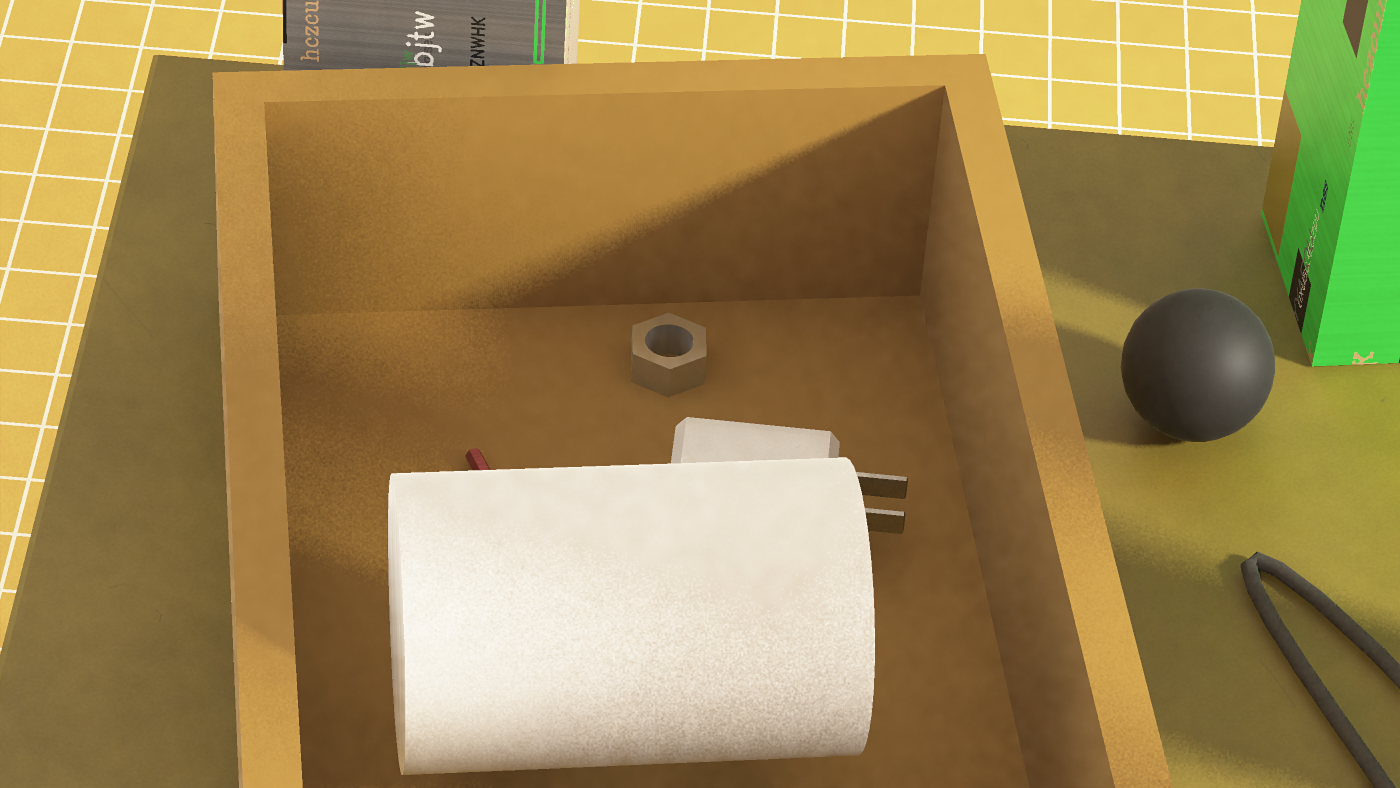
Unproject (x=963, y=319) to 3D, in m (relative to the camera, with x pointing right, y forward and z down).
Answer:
(0.067, 1.093, -0.019)

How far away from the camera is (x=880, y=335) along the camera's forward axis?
1144mm

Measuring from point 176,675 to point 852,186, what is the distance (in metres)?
0.22

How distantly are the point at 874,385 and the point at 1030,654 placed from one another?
0.13 metres

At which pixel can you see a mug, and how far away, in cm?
(629, 615), 93.9 cm

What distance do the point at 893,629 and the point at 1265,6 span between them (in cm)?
171.2

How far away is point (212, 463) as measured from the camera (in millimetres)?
1098

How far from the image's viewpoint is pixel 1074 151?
1.21m

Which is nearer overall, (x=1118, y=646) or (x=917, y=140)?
(x=1118, y=646)

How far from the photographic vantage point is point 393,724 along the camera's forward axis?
1.03m

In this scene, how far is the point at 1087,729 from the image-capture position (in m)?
0.96

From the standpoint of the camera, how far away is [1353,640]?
3.513 feet

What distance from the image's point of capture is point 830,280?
115.0cm

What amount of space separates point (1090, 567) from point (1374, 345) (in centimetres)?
19.6

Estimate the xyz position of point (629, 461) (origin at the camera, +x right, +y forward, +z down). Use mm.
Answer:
(-18, 1103, 17)

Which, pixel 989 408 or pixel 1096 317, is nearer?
pixel 989 408

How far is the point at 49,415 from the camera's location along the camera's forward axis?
2.38 meters
